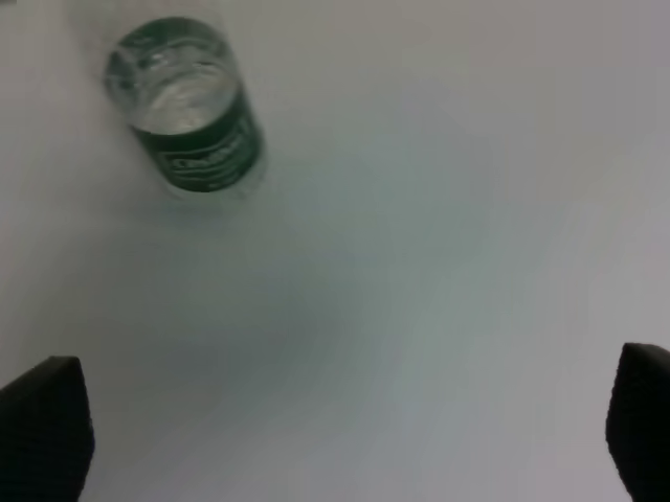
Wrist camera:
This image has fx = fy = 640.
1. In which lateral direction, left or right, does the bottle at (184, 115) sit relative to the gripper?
Looks like left.
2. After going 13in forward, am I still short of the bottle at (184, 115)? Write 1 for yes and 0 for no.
0
